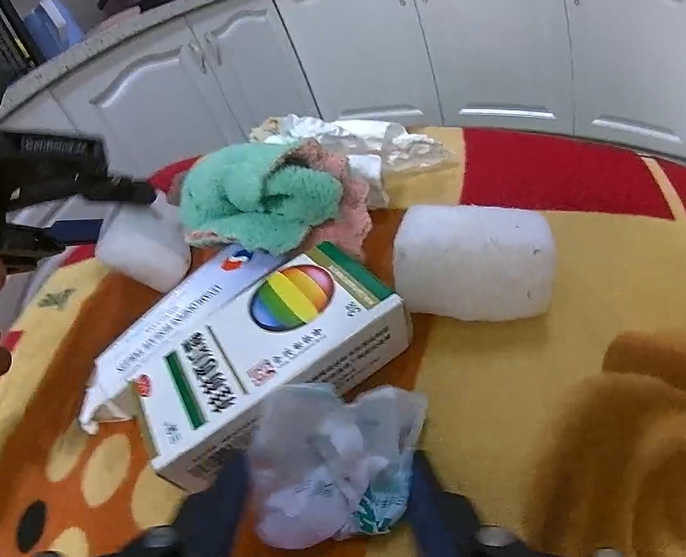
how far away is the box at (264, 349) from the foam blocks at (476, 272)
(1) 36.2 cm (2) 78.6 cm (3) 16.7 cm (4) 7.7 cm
4
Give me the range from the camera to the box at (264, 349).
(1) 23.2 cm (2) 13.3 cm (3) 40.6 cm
2
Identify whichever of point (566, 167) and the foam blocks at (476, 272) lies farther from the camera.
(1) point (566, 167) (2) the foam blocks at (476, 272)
1
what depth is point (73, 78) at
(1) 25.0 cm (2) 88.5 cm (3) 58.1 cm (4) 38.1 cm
3
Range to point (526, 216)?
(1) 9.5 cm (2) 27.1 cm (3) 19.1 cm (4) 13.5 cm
4
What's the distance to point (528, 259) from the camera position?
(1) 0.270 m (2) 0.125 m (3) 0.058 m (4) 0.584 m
2
